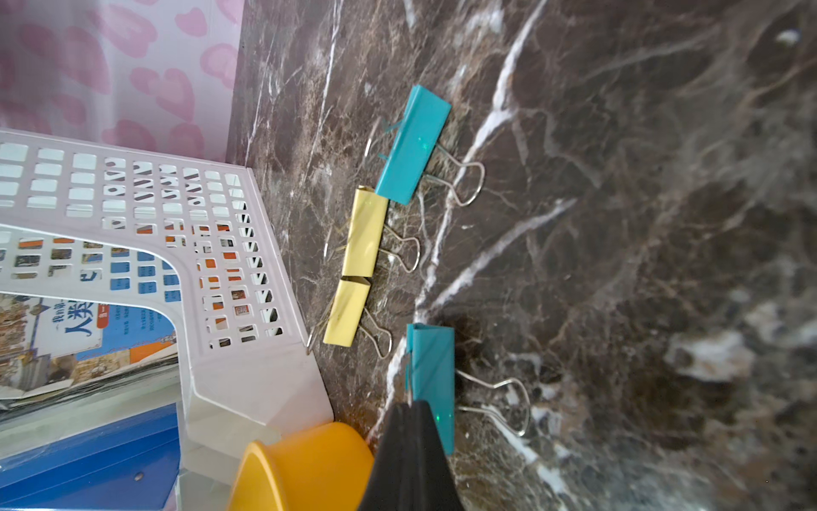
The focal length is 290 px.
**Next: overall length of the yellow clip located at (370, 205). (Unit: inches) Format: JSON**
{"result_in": 2.0}

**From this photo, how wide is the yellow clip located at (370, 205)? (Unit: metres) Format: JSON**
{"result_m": 0.020}

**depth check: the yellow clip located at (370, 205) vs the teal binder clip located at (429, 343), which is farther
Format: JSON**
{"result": "yellow clip"}

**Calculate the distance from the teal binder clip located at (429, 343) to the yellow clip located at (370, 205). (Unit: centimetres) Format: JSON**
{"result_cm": 8.2}

